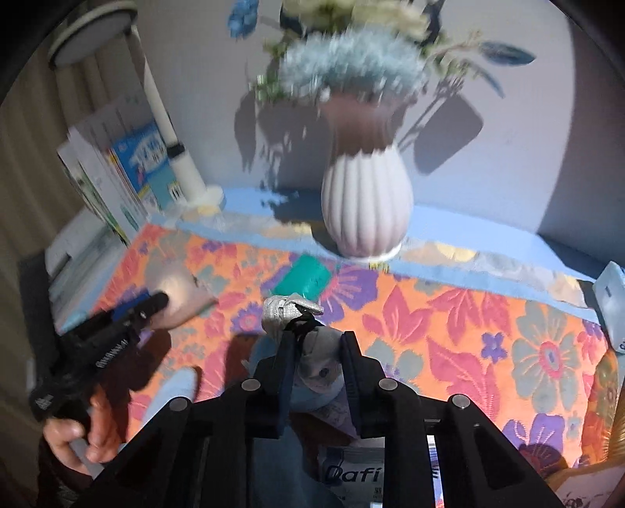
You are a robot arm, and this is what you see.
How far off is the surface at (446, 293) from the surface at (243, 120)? 387 mm
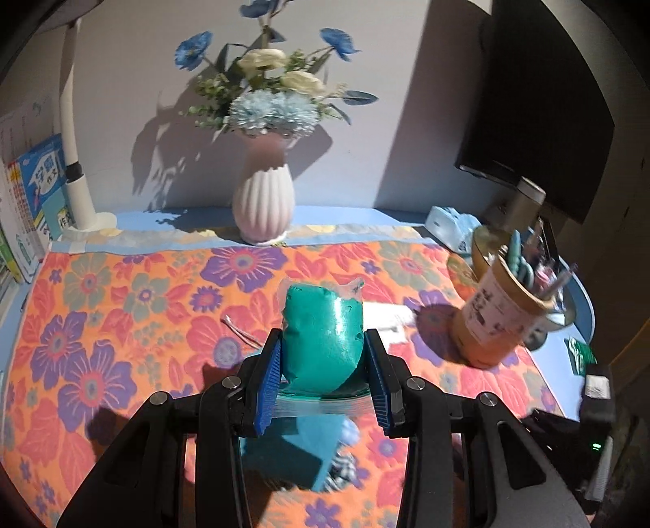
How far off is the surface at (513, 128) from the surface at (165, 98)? 657 mm
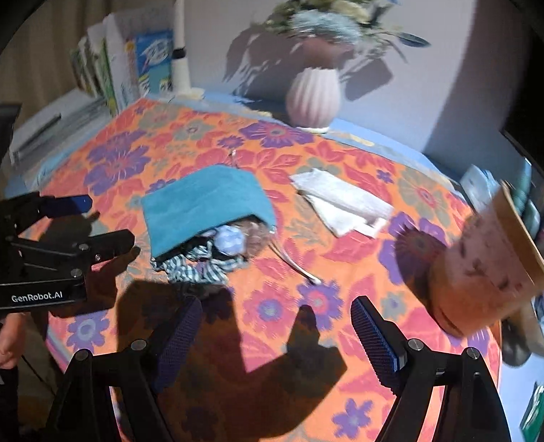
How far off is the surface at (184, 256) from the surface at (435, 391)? 238 mm
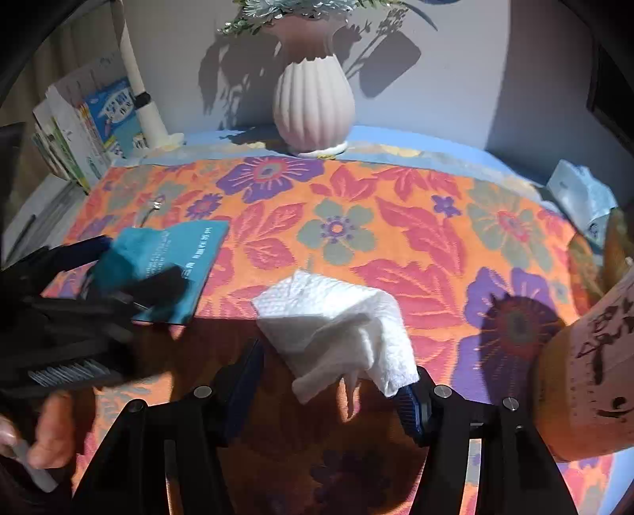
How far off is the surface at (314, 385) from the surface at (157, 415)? 72 mm
